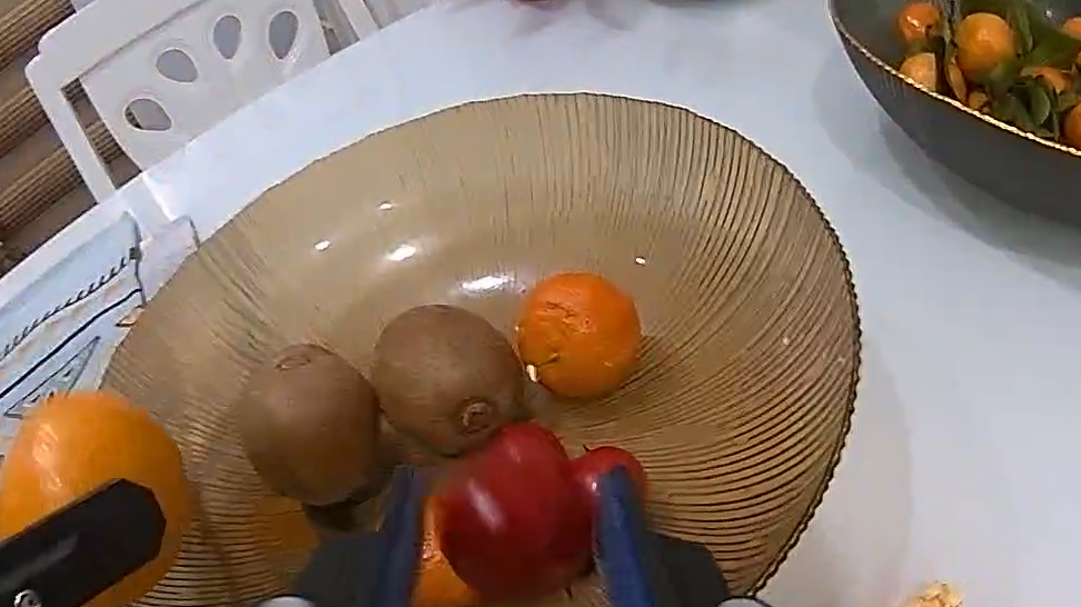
> If the mandarin @ x=578, y=334 and the big orange @ x=81, y=464 swapped places, on which side of the big orange @ x=81, y=464 would the mandarin @ x=578, y=334 then be in the image, left or right?
Left.
> Which of the mandarin @ x=578, y=334 or the big orange @ x=81, y=464 would come nearer the other if slid rightward in the camera's view?
The big orange.
> Which of the mandarin @ x=578, y=334 or the big orange @ x=81, y=464 would a wiper moving downward from the image's top border reach sooner?
The mandarin.
